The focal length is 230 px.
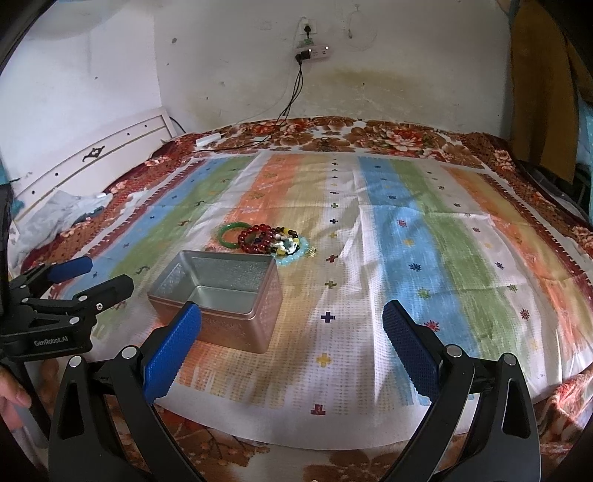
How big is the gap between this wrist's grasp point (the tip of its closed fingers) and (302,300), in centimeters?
16.6

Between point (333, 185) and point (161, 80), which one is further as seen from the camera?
point (161, 80)

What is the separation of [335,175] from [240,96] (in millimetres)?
840

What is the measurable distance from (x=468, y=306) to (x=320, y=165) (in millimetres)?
593

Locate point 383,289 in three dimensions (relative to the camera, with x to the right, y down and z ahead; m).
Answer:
(0.122, 0.064, 0.298)

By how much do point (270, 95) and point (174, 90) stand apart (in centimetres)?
65.0

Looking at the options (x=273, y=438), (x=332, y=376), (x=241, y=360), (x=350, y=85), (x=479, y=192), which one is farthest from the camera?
(x=350, y=85)

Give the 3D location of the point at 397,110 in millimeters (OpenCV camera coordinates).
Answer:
(510, -665, 920)

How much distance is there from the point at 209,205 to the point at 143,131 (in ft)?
3.17

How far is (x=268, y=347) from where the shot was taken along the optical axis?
0.23m

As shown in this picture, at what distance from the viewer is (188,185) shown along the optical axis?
0.66m

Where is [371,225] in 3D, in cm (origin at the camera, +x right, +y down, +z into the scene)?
(14.4, -3.4, 41.9)

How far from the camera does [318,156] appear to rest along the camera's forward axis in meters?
0.77

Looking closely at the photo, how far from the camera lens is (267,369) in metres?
0.21

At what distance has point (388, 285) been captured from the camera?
302 millimetres

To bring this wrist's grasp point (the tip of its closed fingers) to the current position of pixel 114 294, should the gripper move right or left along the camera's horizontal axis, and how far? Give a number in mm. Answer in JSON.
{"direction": "left", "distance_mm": 124}

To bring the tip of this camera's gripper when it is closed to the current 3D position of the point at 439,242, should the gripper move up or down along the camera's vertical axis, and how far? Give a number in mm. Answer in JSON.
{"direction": "up", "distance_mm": 38}

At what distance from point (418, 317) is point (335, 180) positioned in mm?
443

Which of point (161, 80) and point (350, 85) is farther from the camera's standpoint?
point (161, 80)

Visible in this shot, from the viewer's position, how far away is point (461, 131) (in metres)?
0.87

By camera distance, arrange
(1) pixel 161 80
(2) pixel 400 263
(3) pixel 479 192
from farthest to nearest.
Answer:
(1) pixel 161 80 → (3) pixel 479 192 → (2) pixel 400 263

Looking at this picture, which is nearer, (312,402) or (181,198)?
(312,402)

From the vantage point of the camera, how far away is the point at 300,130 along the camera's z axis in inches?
40.18

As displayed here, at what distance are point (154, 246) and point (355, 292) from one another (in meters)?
0.40

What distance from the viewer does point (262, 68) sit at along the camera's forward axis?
0.92 meters

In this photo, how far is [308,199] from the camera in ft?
1.71

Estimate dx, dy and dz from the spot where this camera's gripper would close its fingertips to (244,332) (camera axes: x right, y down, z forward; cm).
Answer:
(-5.1, 5.1, 7.8)
